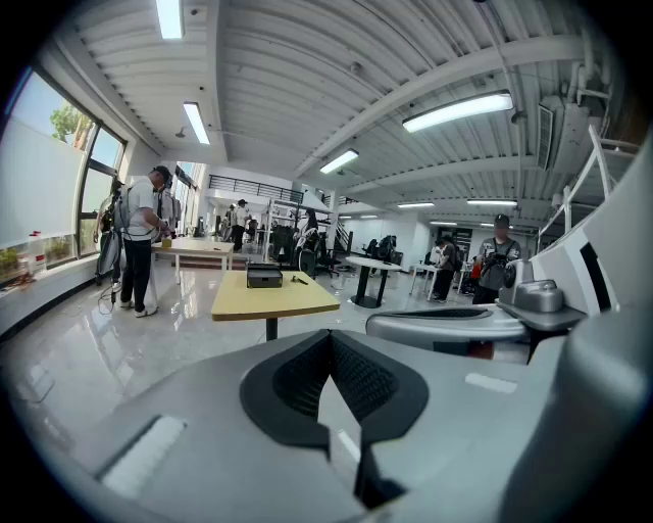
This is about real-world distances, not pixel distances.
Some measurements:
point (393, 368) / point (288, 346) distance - 61 millimeters
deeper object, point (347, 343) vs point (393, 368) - point (347, 343)
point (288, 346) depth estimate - 84 millimeters
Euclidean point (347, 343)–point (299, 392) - 43 millimeters
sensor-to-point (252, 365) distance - 63 millimeters
